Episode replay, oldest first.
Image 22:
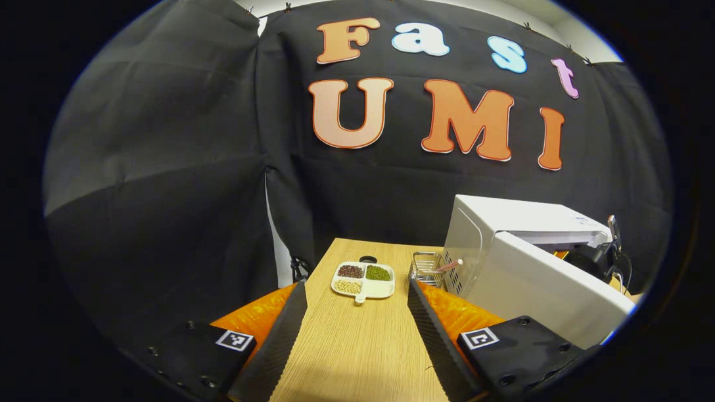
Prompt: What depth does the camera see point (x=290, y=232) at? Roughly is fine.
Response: Approx. 0.97 m

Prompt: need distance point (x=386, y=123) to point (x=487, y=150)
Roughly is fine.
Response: Approx. 0.40 m

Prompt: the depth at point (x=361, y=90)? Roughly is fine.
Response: Approx. 0.69 m

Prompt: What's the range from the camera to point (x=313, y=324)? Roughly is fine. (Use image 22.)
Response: Approx. 0.37 m

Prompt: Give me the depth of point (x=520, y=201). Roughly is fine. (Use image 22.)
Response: Approx. 0.49 m

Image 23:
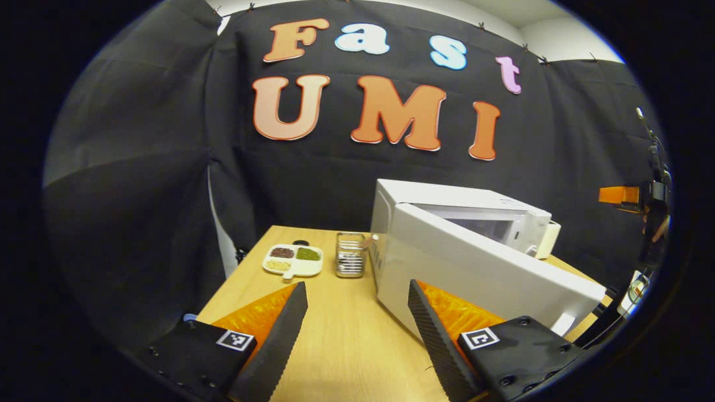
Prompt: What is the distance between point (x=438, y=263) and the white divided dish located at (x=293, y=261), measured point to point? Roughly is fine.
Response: Approx. 0.41 m

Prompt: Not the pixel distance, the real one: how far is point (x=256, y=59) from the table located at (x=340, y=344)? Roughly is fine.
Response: Approx. 1.15 m

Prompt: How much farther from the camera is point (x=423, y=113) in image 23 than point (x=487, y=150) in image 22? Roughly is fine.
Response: 0.10 m

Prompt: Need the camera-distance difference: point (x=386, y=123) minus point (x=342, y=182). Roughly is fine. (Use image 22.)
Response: Approx. -0.12 m

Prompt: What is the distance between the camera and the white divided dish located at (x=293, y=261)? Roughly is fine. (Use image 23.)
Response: Approx. 0.55 m

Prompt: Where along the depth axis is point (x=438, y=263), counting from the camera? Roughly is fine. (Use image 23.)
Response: Approx. 0.28 m

